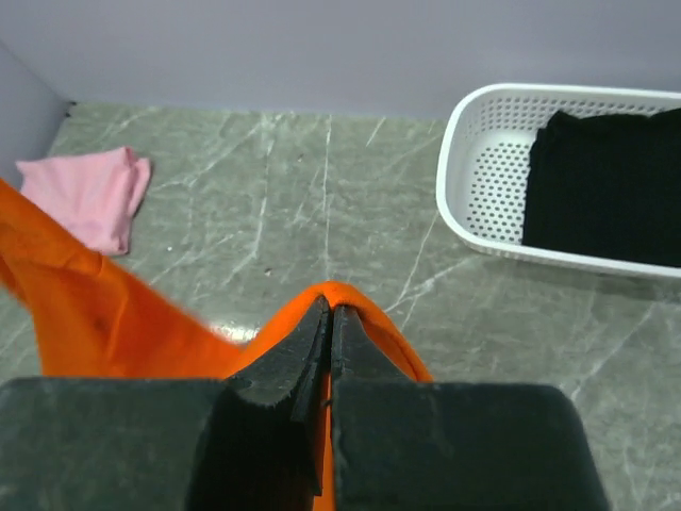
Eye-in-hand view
Pixel [183, 274] nearer to the lens than pixel [283, 390]?
nope
Pixel [634, 446] nearer to the lens than pixel [321, 168]?
yep
Pixel [129, 197] nearer to the lens than pixel [655, 18]?
nope
Tell me how far into the scene pixel [358, 86] sits, measured from the camera.
0.637m
How far would I have to move to get from pixel [129, 197] to pixel [283, 390] in a straight line?
0.731m
Straight-line distance, pixel [655, 18] to pixel [358, 86]?
0.370m
